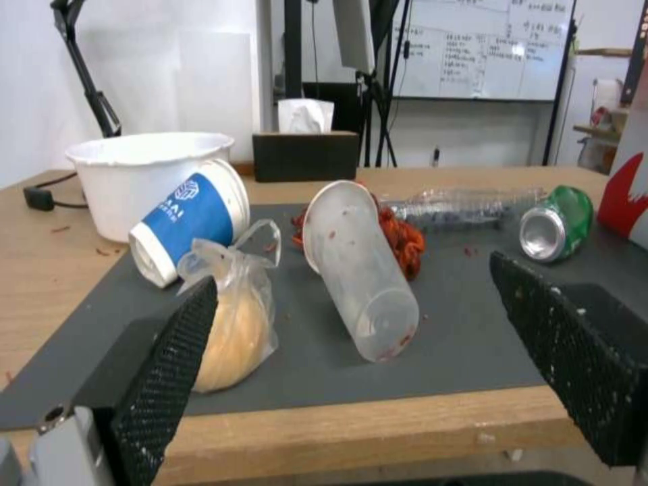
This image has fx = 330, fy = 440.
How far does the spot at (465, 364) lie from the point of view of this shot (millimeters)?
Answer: 273
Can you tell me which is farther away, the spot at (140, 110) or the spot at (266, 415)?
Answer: spot at (140, 110)
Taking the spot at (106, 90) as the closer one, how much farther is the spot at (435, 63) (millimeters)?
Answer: 1706
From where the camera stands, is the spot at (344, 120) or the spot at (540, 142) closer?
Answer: spot at (344, 120)
